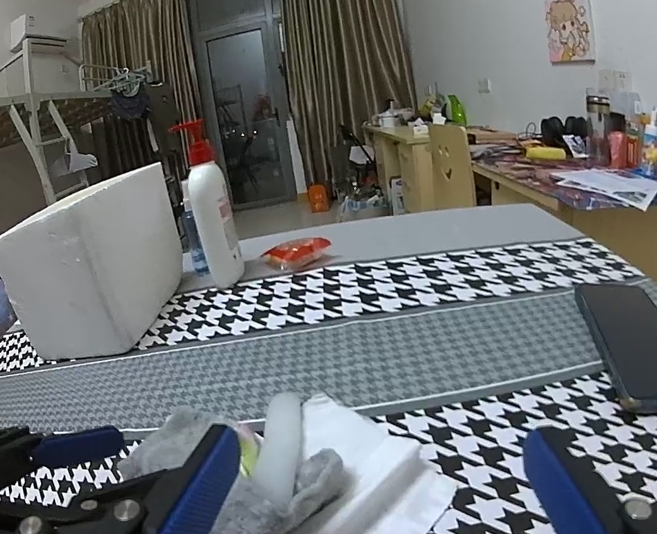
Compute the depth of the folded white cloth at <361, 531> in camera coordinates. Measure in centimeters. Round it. Close to 15 cm.
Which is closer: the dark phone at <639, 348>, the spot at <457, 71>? Pretty sure it's the dark phone at <639, 348>.
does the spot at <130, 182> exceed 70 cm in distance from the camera nope
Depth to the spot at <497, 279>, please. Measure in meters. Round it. It's 0.37 m away.
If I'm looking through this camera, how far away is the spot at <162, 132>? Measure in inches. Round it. I'd estimate 129 in.
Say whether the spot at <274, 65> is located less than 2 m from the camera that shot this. nope
